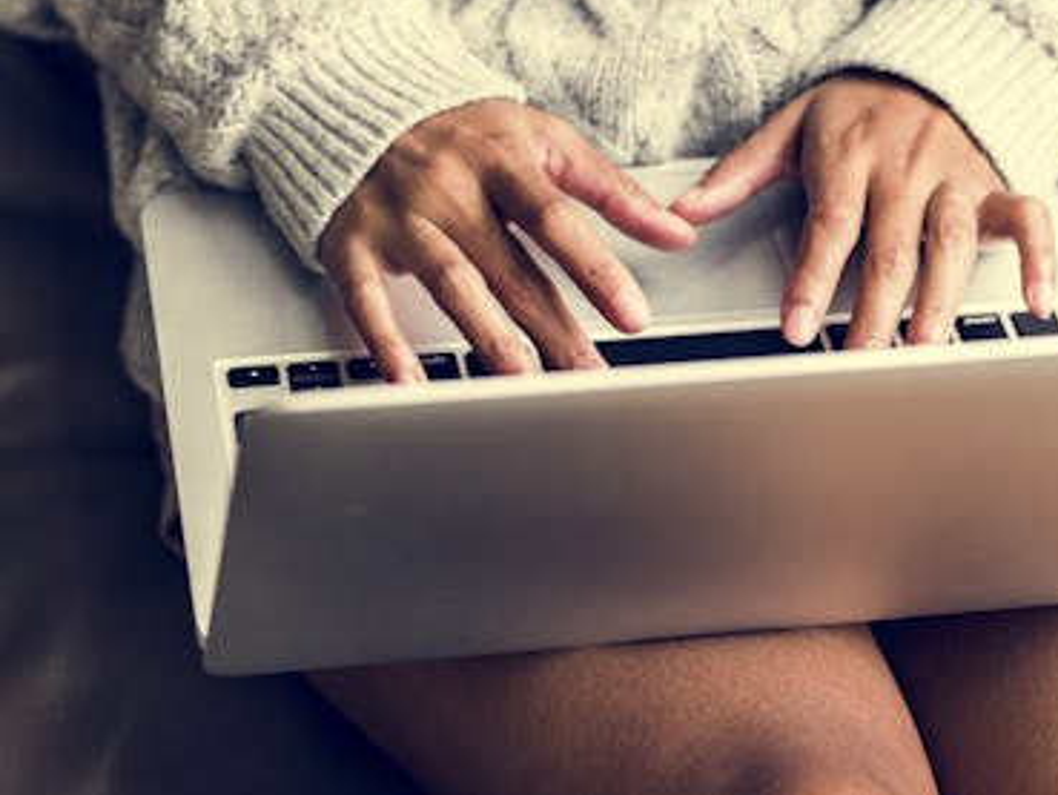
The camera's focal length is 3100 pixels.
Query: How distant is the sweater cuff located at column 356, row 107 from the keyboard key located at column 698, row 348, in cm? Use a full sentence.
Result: The actual distance between the keyboard key located at column 698, row 348 and the sweater cuff located at column 356, row 107 is close to 14.0 centimetres.
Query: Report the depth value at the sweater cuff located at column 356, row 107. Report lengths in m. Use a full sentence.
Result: The distance between the lens and the sweater cuff located at column 356, row 107 is 1.026 metres.
